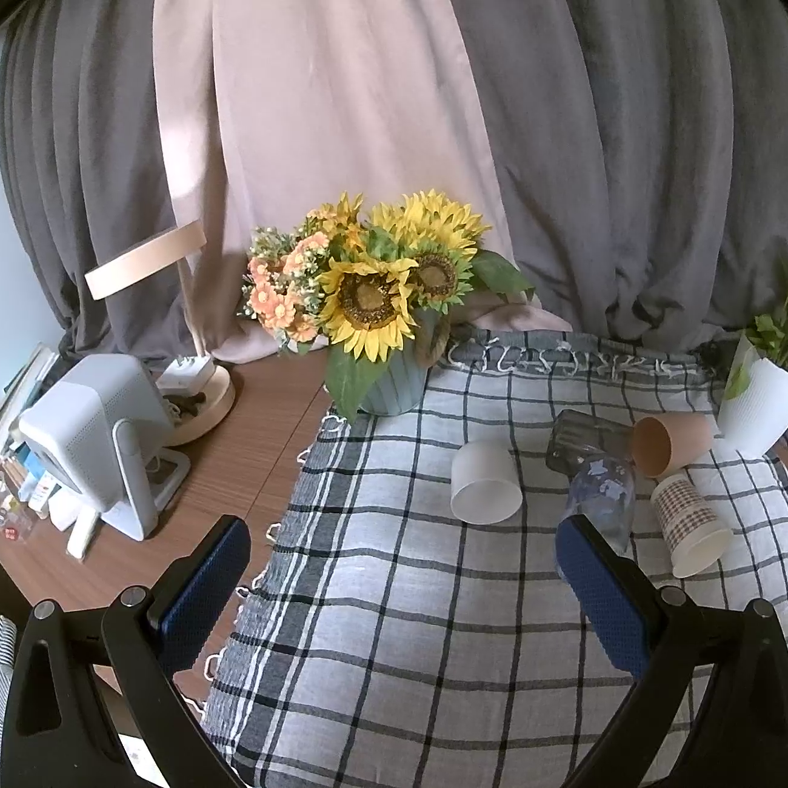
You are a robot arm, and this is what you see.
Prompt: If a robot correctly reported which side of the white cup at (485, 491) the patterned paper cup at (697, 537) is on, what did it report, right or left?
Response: right

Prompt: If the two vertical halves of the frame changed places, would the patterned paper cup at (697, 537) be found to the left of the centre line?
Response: yes

